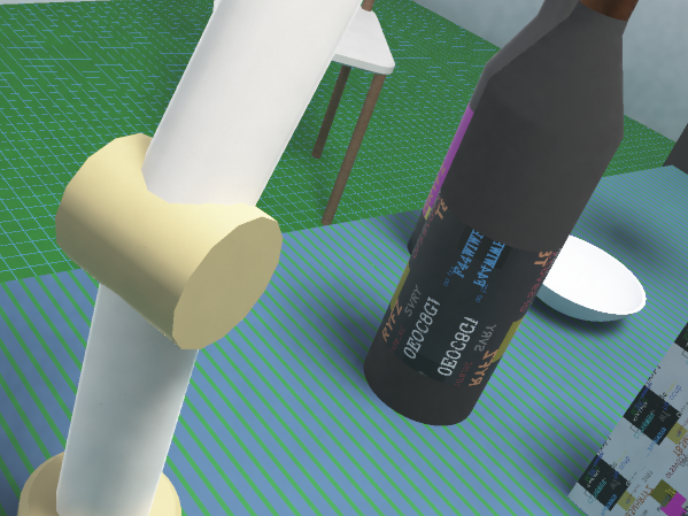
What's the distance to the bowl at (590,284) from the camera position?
~0.857 m.
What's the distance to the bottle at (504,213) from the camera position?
~0.524 m.
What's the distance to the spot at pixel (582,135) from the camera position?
~0.496 m.
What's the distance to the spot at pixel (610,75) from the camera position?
~0.497 m.
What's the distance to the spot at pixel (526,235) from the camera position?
~0.529 m.
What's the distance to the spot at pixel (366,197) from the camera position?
~2.451 m.
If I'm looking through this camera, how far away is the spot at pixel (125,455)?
~0.378 m.
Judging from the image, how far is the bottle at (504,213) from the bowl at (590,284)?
~0.368 m.
